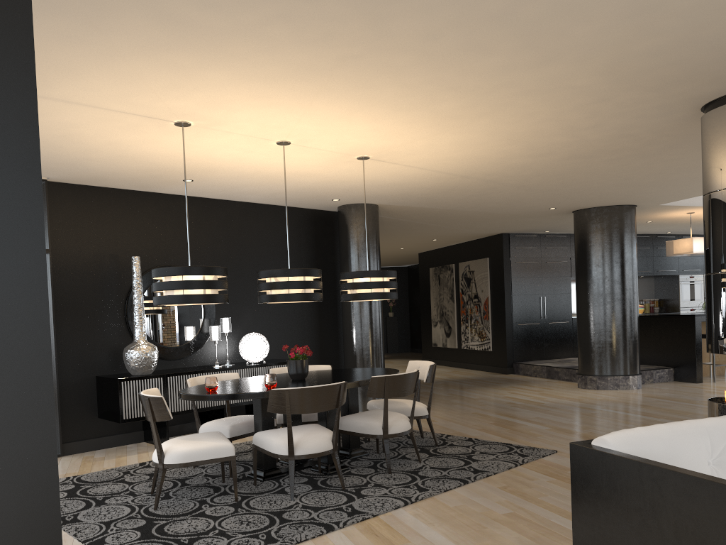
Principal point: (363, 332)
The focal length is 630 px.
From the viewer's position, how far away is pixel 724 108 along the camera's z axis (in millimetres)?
4441

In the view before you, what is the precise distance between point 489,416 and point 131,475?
4.12 meters

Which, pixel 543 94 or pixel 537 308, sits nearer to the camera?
pixel 543 94

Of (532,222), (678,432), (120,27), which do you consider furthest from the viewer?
(532,222)

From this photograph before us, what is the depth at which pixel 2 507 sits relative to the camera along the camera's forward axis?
4.25 ft

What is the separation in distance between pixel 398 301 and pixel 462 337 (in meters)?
6.41

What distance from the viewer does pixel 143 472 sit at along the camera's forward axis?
5.37 meters

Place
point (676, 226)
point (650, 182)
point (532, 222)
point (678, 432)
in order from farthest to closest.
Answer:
point (676, 226) > point (532, 222) > point (650, 182) > point (678, 432)

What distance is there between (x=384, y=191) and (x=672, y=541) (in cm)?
596

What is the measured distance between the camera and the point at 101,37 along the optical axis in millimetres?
3147

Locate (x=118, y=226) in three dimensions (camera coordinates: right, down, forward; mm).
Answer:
(-2605, -1124, 6655)

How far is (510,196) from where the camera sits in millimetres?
8117

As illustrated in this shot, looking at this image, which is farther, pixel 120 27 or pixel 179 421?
pixel 179 421

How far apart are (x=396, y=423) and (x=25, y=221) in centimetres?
404

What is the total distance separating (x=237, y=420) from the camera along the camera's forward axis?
526cm

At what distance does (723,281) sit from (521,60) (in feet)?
7.36

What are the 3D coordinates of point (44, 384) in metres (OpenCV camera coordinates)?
(-0.69, 0.11, 1.35)

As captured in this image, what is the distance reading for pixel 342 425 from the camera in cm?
520

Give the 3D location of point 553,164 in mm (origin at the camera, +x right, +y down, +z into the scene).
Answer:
(1950, -1715, 6412)

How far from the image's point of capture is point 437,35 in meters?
3.28

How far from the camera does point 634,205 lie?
928cm

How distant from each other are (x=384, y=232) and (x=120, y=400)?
636cm
